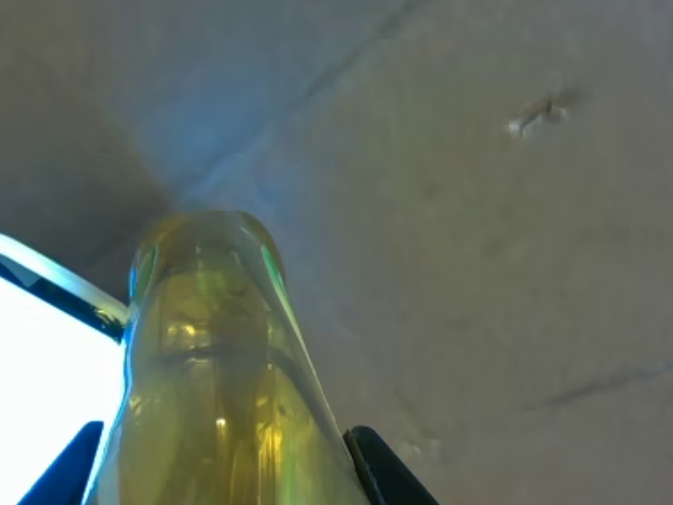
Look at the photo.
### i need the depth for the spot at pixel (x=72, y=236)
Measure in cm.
22.6 cm

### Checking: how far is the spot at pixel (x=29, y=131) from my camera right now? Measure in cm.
20.4 cm

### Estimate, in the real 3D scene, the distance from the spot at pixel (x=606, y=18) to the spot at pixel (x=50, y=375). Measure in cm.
17.8 cm

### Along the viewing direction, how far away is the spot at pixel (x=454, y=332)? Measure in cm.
21.3 cm

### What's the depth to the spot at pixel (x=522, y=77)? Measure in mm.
162 mm

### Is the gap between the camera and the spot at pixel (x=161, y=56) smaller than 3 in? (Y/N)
N

